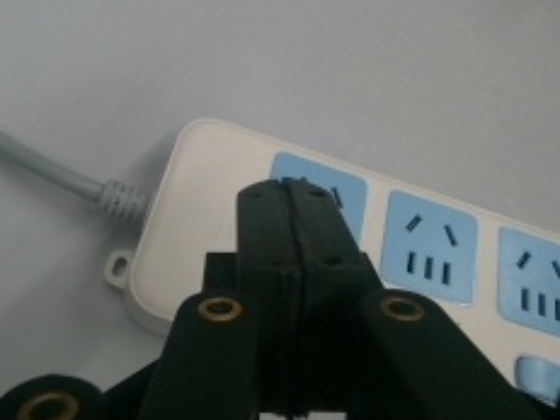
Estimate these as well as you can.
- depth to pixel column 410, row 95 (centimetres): 25
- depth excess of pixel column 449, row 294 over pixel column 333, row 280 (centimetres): 10
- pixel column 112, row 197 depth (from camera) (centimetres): 17
